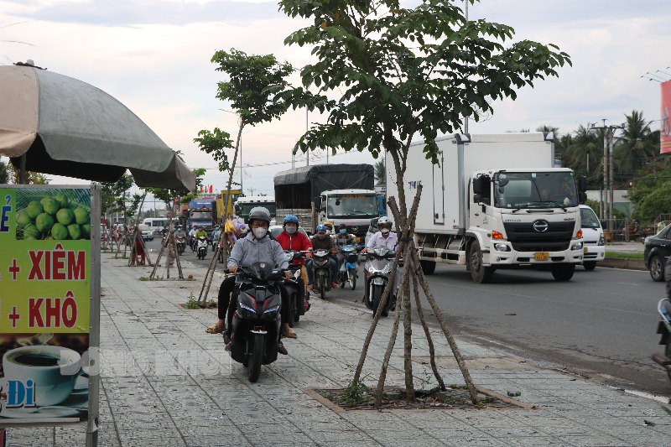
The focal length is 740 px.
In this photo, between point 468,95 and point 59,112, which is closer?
point 59,112

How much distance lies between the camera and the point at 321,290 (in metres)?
15.6

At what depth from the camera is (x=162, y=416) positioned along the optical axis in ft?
18.1

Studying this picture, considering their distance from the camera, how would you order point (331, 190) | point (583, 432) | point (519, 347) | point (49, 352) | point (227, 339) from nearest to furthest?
point (49, 352) → point (583, 432) → point (227, 339) → point (519, 347) → point (331, 190)

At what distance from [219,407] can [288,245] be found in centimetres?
643

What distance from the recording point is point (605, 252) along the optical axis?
1137 inches

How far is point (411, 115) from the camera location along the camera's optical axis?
245 inches

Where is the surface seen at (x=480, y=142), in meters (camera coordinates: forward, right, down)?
(18.67, 3.67, -2.06)

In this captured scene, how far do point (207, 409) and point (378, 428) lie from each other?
139 centimetres

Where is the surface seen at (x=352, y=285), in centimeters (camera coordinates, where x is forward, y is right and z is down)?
(1805, 42, 152)

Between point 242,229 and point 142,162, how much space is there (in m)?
17.6

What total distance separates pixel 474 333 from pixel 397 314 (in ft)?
16.2

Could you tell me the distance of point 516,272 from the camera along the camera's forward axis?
21.9 meters

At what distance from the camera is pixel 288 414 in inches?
220

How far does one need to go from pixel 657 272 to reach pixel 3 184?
1690 centimetres

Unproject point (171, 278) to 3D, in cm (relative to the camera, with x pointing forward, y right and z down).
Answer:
(2114, -471, 157)

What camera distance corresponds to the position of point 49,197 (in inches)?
161

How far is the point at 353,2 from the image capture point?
245 inches

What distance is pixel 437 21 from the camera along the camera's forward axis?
20.2 feet

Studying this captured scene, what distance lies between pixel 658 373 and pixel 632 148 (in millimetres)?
64717

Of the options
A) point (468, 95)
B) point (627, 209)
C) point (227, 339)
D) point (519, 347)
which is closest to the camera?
point (468, 95)

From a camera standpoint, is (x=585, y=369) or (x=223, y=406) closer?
(x=223, y=406)

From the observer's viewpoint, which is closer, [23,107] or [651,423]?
[23,107]
